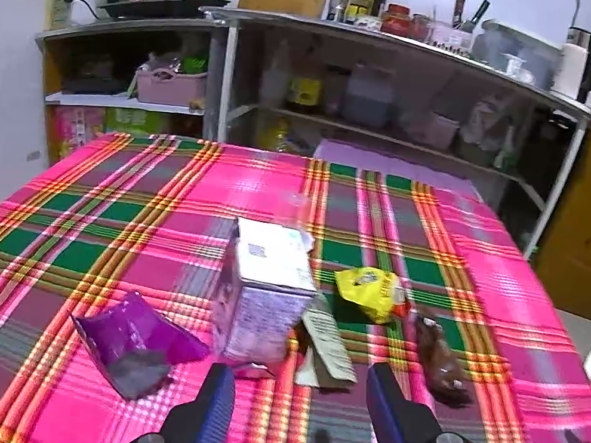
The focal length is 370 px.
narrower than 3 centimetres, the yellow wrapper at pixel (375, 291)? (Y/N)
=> N.
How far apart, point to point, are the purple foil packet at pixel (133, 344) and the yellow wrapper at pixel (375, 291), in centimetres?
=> 15.5
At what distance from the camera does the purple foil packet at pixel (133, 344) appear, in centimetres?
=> 16.3
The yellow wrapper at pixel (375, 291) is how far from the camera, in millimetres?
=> 243
